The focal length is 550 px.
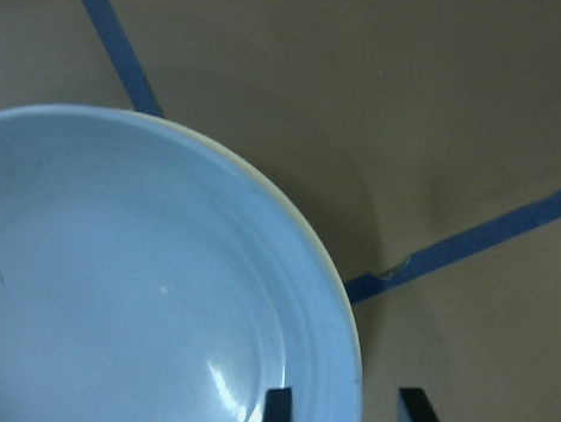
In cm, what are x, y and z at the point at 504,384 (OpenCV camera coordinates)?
(9.2, 7.1, 22.2)

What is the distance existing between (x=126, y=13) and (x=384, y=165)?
119 millimetres

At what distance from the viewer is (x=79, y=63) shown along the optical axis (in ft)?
0.761

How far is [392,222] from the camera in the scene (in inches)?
8.64

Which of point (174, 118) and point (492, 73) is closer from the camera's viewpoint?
point (492, 73)

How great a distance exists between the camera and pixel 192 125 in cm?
22.7

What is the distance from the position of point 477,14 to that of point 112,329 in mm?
190

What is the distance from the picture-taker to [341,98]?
0.708ft

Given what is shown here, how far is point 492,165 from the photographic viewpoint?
0.210 m

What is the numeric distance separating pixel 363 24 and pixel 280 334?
12.3 cm

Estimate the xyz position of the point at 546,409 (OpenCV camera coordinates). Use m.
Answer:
(0.109, 0.081, 0.221)

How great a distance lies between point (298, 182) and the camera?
0.732 ft

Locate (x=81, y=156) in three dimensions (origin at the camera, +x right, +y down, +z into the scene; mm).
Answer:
(-74, -20, 209)

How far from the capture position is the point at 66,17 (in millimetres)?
230

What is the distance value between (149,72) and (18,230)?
0.274 ft

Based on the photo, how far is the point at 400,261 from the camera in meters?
0.221

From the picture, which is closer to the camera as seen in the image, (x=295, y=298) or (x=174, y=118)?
(x=295, y=298)

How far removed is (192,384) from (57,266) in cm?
7.4

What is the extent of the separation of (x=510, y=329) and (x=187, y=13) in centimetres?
18.0

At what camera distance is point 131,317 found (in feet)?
0.757
